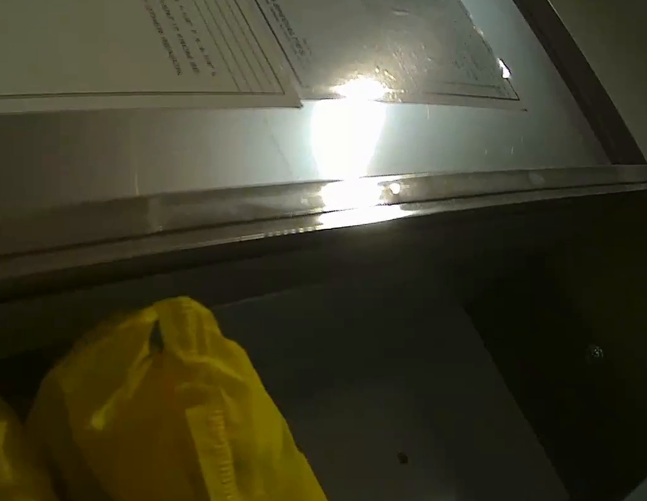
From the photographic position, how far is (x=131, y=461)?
8.9 cm

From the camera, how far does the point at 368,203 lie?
155mm

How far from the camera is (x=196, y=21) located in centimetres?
18.4

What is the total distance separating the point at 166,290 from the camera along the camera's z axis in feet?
0.404

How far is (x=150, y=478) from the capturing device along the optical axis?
8.9 centimetres

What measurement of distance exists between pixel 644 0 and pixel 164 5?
1.365 meters

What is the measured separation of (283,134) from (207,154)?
30 millimetres

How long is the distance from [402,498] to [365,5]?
192mm

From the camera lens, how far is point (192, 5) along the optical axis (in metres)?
0.186

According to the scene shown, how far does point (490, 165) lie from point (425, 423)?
0.370 ft

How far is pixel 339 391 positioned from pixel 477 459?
80mm

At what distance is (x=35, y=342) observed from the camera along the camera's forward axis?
0.108 meters

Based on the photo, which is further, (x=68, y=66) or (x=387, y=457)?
(x=387, y=457)

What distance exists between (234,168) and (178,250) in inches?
2.03

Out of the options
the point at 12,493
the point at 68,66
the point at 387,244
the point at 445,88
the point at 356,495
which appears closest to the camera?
the point at 12,493

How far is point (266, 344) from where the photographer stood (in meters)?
0.245

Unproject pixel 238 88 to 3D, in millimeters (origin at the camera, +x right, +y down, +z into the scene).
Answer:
(-23, -46, 179)

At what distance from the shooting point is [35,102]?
0.135 m

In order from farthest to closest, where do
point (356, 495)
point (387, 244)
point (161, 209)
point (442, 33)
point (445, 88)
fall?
point (442, 33) > point (445, 88) > point (356, 495) > point (387, 244) > point (161, 209)

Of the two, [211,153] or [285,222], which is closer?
[285,222]

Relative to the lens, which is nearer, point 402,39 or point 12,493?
point 12,493

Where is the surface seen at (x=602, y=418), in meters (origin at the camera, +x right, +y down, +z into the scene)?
(0.151, 0.085, 0.328)

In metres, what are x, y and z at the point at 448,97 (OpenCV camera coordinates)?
(0.047, -0.058, 0.251)
